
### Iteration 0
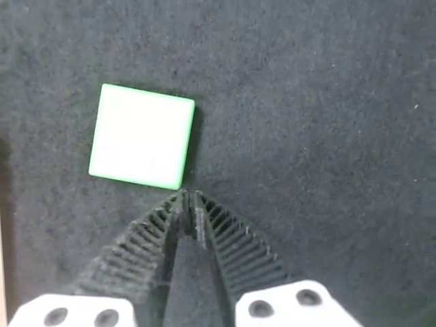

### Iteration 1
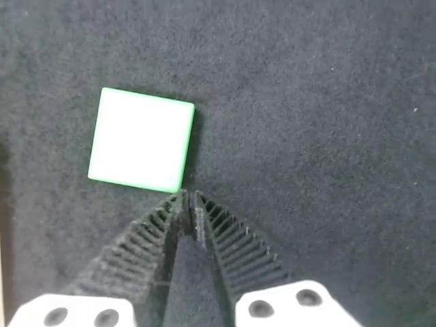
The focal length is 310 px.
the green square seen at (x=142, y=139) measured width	3.6cm
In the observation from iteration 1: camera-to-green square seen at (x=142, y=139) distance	12.0cm
